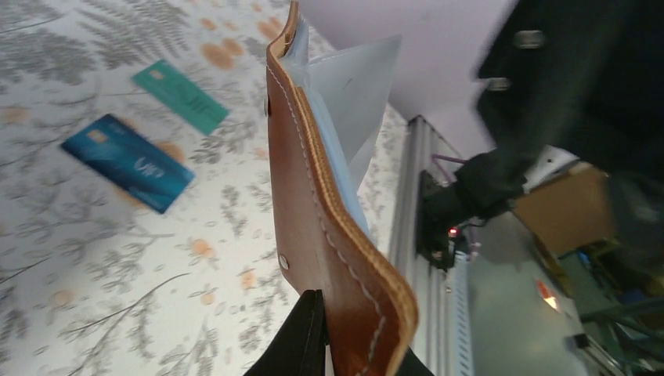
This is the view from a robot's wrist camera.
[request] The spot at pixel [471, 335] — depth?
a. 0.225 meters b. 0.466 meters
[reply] b
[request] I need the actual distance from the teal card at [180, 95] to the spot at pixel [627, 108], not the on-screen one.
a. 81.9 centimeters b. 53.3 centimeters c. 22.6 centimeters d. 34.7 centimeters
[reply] d
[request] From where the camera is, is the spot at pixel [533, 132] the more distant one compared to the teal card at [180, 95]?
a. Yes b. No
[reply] b
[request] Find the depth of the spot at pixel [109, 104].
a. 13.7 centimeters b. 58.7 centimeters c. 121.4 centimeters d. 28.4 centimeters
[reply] d
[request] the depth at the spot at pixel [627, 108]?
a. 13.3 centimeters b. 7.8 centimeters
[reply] a
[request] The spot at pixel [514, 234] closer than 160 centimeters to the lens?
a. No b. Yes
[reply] b
